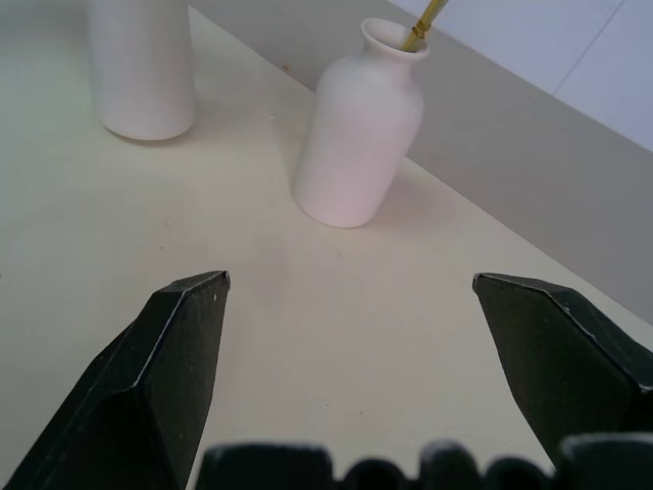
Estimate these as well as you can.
**Report the depth value at point [253, 65]. Use centimetres.**
around 46.4 cm

**Report the depth value at point [259, 259]. Use centimetres.**
around 28.4 cm

**Report the depth value at point [526, 405]. Use centimetres.**
around 8.1 cm

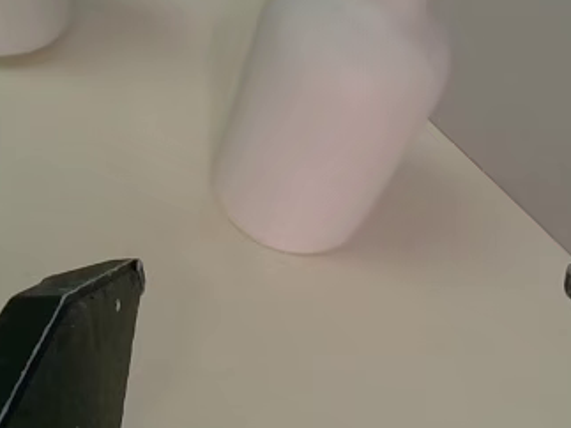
**Report the depth value at point [182, 91]. Use centimetres.**
around 36.5 cm

**Report the depth value at point [262, 126]. Use centimetres.**
around 28.1 cm

**Report the depth value at point [11, 322]. Use centimetres.**
around 7.2 cm

